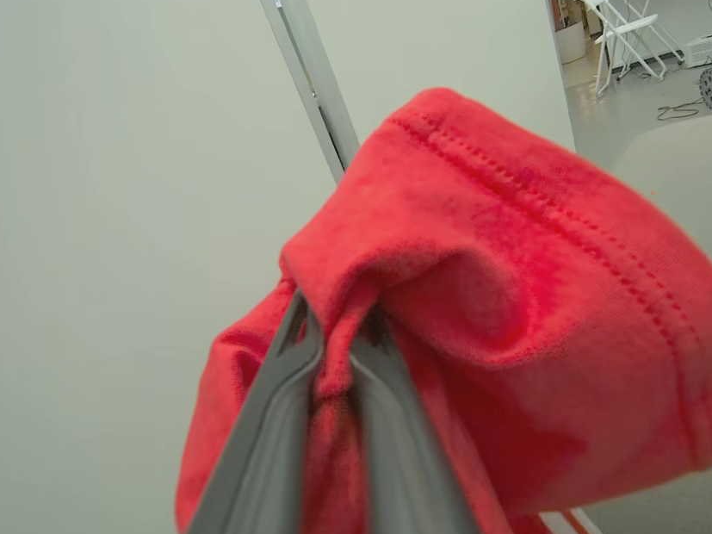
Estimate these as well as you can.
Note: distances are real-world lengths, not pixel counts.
1. Checking: how far is the point at (76, 200) from the point at (326, 152)?
0.387 m
2. distance camera the point at (158, 258)
0.494 m
3. For this image, determine the depth of the point at (124, 525).
0.465 m
4. Tell me how far into the scene the point at (171, 5) sits, measured from the camera.
0.487 m
5. Roughly how far is the point at (158, 258) from the point at (124, 525) in the actual scene?
0.324 m
